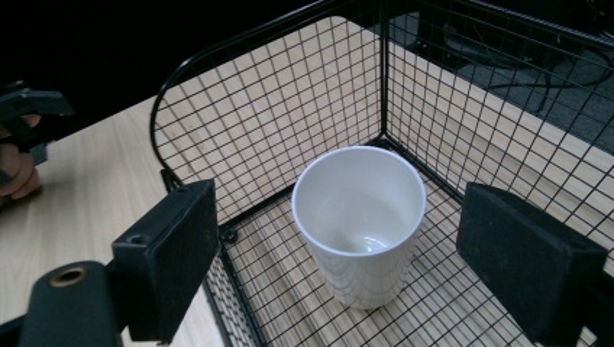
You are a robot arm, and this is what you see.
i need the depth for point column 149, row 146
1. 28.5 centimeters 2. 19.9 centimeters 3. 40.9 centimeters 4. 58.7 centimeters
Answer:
3
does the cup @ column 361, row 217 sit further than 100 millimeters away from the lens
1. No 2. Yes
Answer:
2
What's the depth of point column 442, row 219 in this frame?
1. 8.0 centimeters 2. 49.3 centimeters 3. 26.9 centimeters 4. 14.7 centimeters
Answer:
3
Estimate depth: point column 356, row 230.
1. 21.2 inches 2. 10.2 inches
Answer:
2
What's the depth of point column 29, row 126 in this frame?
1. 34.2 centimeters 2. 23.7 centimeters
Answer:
1
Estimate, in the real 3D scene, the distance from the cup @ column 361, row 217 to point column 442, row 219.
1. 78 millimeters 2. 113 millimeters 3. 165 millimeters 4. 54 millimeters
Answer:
1
